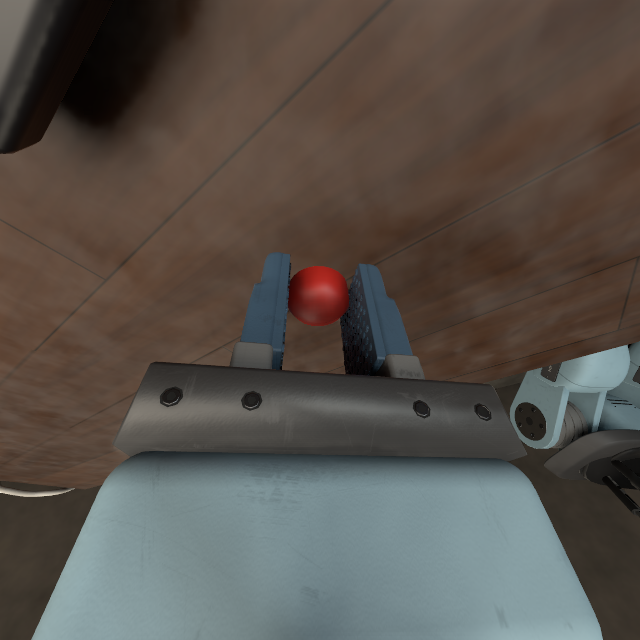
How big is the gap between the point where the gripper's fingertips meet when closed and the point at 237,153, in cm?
9.6

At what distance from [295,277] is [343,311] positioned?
0.028 meters

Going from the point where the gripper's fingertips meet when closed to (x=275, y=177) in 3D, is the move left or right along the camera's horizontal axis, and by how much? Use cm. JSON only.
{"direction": "left", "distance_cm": 2.7}

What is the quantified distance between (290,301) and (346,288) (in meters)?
0.027

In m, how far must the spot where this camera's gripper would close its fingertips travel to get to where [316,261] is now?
0.084

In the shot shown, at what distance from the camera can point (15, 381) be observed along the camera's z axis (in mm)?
344

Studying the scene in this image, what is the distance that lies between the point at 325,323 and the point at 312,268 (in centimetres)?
2.8

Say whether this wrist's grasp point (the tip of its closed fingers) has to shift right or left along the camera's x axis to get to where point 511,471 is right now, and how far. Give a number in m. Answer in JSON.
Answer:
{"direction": "right", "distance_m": 0.046}

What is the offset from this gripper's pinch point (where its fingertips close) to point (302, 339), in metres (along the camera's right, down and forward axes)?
(-0.019, 0.037, 0.156)

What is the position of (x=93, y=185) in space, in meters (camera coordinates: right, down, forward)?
(-0.142, -0.084, 0.162)

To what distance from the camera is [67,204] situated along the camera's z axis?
17.0cm

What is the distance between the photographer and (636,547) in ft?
4.515

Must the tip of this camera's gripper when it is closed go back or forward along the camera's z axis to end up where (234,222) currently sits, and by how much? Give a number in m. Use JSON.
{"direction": "forward", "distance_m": 0.051}

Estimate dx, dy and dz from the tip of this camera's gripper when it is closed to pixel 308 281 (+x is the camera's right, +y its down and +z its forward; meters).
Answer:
(-0.004, -0.001, -0.017)

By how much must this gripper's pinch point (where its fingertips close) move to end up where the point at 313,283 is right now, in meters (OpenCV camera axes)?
(-0.002, 0.000, -0.017)

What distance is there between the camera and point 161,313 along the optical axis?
0.250 meters

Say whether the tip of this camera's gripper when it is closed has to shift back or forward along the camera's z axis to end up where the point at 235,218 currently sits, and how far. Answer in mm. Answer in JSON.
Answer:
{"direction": "forward", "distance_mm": 49}

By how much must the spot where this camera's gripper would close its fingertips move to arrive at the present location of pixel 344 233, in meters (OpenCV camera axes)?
(0.019, -0.048, 0.060)

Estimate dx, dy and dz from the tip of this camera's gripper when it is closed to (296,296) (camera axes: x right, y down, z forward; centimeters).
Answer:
(-1.0, 0.5, -1.4)

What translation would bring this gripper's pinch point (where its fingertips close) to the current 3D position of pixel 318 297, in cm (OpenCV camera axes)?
(0.0, 0.6, -1.6)
